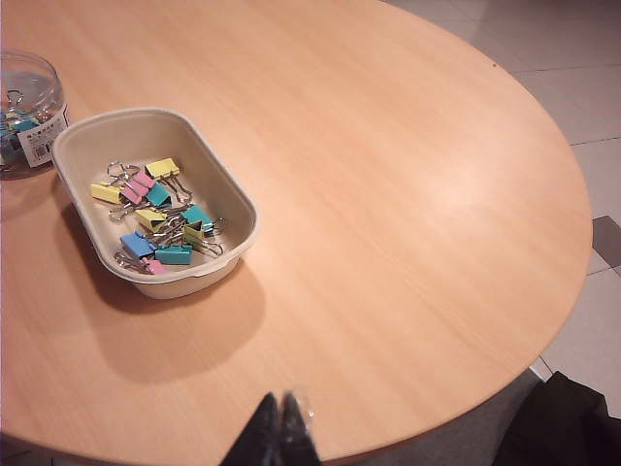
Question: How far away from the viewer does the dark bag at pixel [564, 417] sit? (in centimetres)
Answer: 54cm

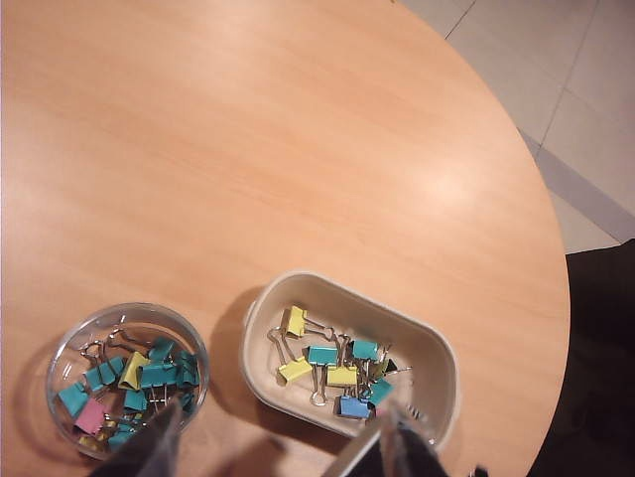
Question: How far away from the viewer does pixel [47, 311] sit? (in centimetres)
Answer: 35cm

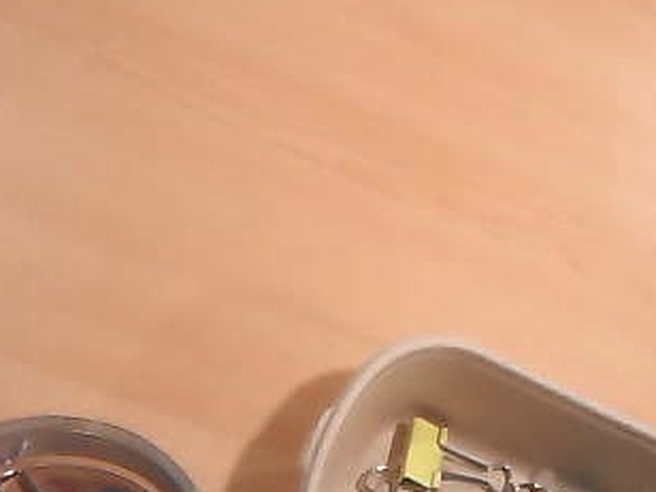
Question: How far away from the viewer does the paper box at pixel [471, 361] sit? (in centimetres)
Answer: 35cm

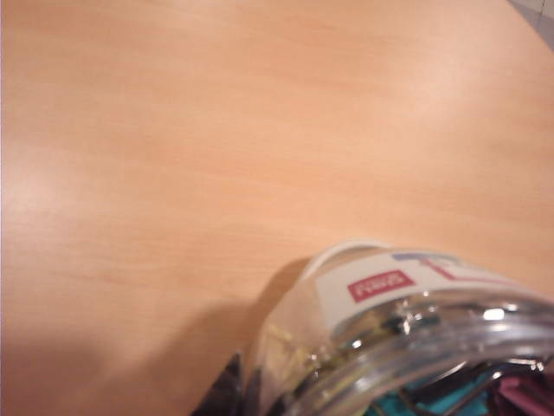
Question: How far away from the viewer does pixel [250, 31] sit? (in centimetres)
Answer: 31cm

